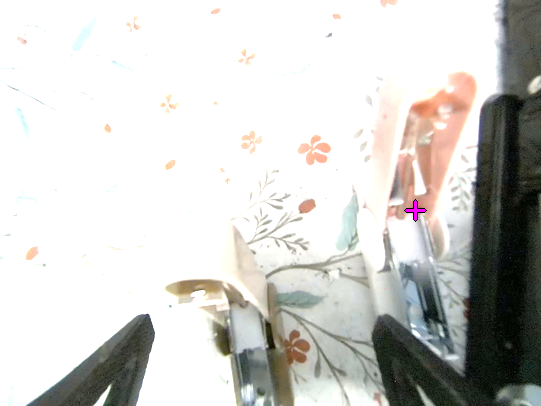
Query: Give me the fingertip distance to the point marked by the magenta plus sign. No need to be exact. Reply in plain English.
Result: I estimate 8 cm.
